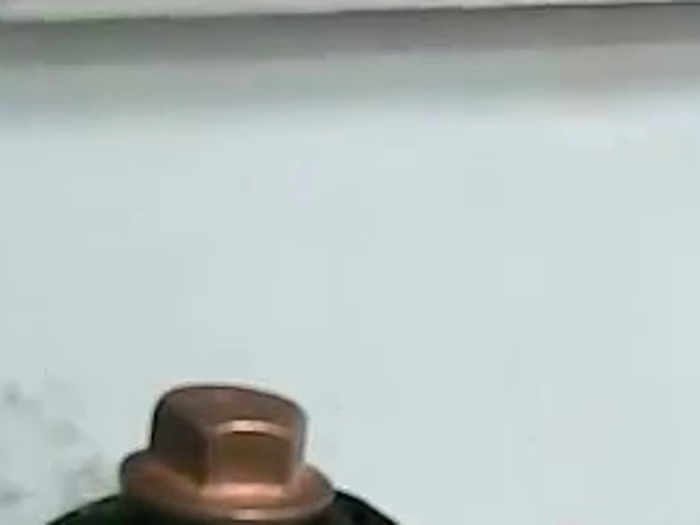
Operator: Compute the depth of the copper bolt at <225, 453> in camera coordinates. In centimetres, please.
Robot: 11.1
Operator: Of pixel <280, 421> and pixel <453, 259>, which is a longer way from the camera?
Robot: pixel <453, 259>
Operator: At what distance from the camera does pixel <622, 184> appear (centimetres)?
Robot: 48.9
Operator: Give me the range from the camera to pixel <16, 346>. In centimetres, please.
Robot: 44.4
